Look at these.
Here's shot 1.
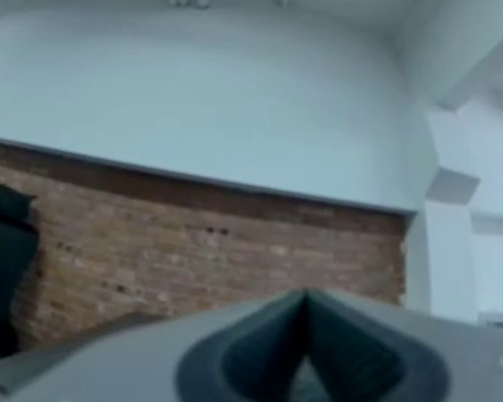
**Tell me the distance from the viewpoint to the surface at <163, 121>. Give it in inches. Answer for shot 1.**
around 43.8in

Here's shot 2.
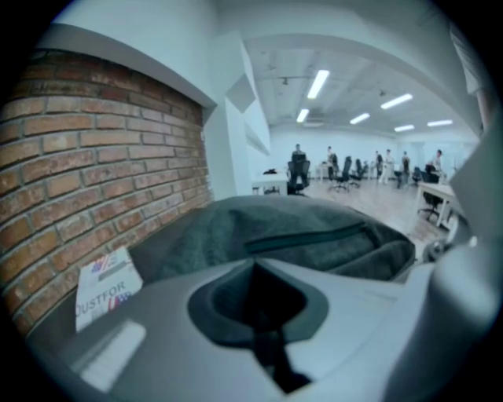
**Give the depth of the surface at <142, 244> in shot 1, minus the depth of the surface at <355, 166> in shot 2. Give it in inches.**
-113.6in

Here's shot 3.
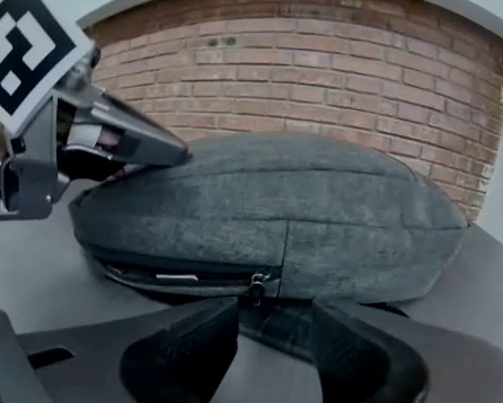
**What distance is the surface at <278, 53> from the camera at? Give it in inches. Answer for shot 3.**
around 21.8in

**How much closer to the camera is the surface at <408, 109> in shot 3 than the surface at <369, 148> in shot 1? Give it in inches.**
27.0in

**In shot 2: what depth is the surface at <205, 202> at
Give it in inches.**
around 30.2in

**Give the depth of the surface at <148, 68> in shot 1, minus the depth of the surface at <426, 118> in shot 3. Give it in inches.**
28.5in

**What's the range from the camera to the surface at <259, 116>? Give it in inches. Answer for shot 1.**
around 45.8in

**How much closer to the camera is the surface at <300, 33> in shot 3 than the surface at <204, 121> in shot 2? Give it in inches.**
7.5in

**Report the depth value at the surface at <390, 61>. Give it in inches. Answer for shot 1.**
around 56.4in

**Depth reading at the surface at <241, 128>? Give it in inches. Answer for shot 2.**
around 36.1in

